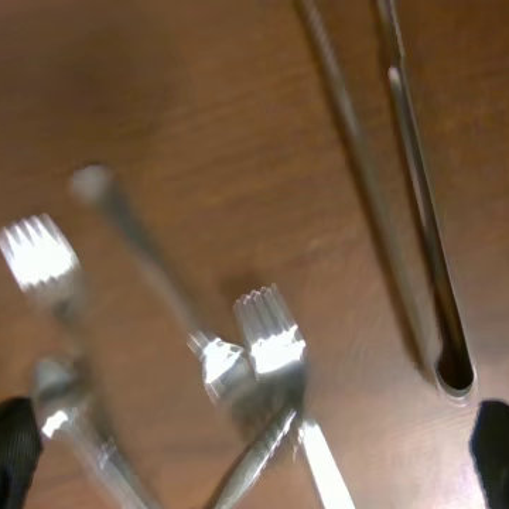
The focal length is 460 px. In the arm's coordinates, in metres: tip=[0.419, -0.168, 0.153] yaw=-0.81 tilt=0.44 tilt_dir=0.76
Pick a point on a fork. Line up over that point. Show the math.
Fork: pixel (43, 260)
Going straight down, the gripper lands at: (251, 320)
Offset right in the image: about -0.115 m
Offset up in the image: about 0.031 m
Image right, in the arm's axes = (cos(yaw), sin(yaw)) = (cos(-0.81), sin(-0.81)) = (0.689, -0.724)
Image up, in the arm's axes = (-sin(yaw), cos(yaw)) = (0.724, 0.689)
Move = offset right * image right + offset up * image up = -0.115 * (0.689, -0.724) + 0.031 * (0.724, 0.689) = (-0.057, 0.105) m
Goal = tip + move = (0.419, -0.168) + (-0.057, 0.105) = (0.362, -0.063) m
Length of the move = sqrt((-0.057)^2 + 0.105^2) = 0.119 m
Lined up before moving (within 0.02 m)? 0.119 >= 0.02, so no
